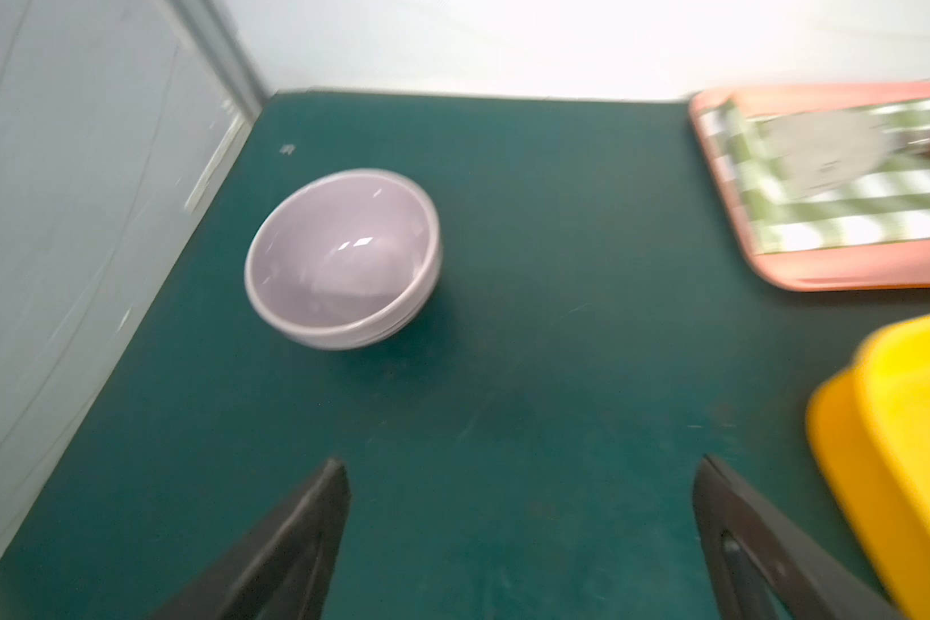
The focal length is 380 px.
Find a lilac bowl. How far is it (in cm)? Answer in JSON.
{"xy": [343, 257], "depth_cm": 28.9}
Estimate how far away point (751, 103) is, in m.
0.369
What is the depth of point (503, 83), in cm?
39.4
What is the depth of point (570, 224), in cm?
31.8
